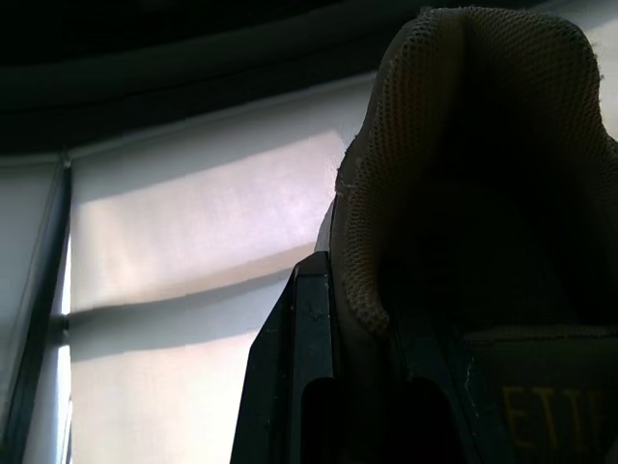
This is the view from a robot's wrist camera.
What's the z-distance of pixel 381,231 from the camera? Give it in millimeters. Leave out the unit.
77
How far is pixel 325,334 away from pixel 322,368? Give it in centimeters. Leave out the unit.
0.7
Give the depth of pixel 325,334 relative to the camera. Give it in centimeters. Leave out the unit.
6.9
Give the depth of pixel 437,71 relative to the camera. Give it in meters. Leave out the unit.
0.071
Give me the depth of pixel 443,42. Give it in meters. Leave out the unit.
0.069
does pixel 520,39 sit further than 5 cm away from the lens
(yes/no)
yes
